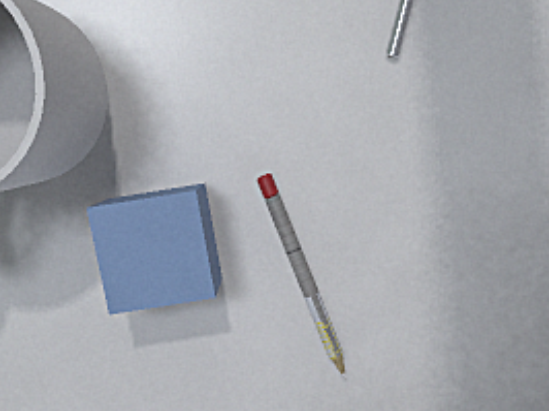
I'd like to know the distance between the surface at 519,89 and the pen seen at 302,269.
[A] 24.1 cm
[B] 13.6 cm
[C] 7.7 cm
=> [B]
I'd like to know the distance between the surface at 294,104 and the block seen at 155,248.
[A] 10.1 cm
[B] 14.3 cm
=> [A]
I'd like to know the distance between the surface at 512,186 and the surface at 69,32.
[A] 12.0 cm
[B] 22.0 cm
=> [B]
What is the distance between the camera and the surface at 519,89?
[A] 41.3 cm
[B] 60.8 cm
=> [A]
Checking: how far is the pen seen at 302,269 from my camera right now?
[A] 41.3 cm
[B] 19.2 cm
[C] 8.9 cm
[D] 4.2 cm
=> [A]
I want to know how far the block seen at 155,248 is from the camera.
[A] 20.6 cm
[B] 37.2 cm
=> [B]
